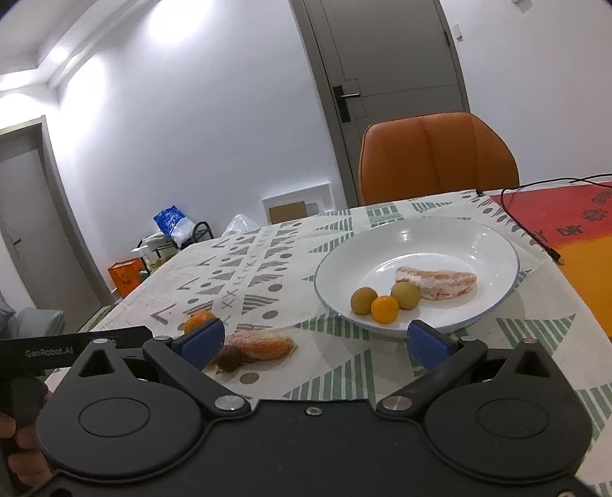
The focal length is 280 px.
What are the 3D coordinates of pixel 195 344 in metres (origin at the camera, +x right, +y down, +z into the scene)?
(-0.047, 0.036, 0.102)

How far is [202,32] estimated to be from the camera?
136.6 cm

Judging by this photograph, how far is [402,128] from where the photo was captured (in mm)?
744

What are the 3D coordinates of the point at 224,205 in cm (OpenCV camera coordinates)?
(-62.9, -32.5, 191.5)

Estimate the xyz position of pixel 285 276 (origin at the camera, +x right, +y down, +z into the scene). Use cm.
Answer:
(-3.9, 3.2, 37.7)

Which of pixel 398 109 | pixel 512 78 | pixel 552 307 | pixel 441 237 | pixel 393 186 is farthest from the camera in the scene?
pixel 398 109

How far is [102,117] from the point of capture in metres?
1.674

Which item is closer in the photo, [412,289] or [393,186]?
[412,289]

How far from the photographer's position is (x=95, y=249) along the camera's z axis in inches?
85.27

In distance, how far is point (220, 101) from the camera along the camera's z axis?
158.7 cm

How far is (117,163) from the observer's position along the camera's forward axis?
1.847 metres

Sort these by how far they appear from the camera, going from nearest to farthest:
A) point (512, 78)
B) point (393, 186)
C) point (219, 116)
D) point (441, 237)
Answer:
point (441, 237), point (393, 186), point (512, 78), point (219, 116)

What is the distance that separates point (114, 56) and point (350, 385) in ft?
8.658

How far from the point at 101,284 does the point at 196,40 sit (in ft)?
7.408

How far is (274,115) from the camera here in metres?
1.601

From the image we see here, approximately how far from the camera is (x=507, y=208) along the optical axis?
1.321 feet

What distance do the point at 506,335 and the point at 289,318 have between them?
0.711 feet

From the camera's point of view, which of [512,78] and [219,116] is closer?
[512,78]

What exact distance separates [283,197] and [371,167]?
1145mm

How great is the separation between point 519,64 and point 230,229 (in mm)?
1805

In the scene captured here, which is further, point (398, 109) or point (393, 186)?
point (398, 109)

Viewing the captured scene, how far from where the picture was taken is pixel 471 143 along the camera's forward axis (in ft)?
2.285

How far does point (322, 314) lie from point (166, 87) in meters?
2.039
